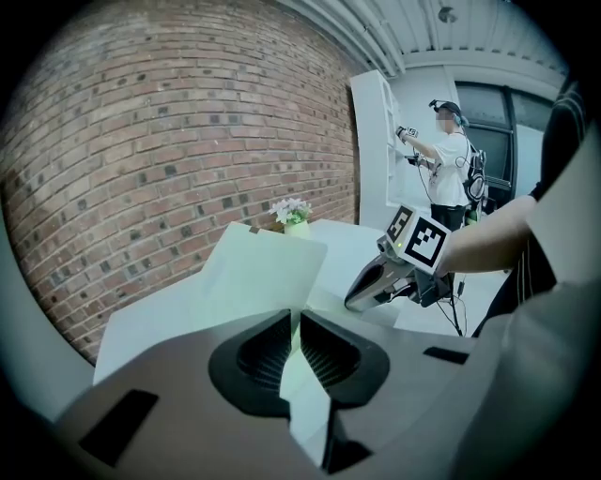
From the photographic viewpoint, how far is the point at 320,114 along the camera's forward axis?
751 millimetres

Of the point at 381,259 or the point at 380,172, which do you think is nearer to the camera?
the point at 381,259

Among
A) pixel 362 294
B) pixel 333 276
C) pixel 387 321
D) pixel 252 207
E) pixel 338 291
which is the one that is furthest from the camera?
pixel 252 207

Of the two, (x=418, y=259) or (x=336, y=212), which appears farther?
(x=336, y=212)

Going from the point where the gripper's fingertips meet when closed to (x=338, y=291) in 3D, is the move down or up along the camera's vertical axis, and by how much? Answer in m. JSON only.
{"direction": "down", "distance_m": 0.080}

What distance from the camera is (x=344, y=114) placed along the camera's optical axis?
2.969ft

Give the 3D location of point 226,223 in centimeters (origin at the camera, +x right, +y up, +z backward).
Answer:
(-29.9, 7.4, -56.6)

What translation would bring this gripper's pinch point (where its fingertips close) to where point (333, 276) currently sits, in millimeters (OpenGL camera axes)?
(103, -54, -303)

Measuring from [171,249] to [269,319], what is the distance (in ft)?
1.871

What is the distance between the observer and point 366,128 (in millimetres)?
906

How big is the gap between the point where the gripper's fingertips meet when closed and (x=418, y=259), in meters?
0.152

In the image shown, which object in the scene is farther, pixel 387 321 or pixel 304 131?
pixel 304 131

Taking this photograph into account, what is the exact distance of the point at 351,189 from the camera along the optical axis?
1.200 m

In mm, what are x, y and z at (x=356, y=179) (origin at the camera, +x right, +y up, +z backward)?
(560, 581, -1221)

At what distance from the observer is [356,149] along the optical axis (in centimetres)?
112.1

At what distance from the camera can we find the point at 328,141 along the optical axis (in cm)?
85.5

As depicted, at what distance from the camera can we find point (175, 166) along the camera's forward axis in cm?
37.5

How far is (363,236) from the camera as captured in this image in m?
0.622

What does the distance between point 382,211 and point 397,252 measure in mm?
1155

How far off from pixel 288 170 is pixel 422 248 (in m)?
0.716

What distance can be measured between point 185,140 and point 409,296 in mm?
768

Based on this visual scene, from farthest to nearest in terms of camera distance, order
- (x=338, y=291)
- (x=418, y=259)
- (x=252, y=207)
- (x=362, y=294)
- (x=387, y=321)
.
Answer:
(x=252, y=207) > (x=338, y=291) > (x=387, y=321) > (x=362, y=294) > (x=418, y=259)

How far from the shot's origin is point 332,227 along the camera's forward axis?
0.766 m

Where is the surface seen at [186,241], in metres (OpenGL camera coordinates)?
(-0.428, -0.002, -0.468)

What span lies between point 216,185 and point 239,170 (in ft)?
0.393

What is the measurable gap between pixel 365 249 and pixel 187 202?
2.297ft

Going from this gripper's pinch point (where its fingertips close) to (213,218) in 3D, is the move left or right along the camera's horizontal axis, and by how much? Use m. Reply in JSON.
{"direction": "left", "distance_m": 0.346}
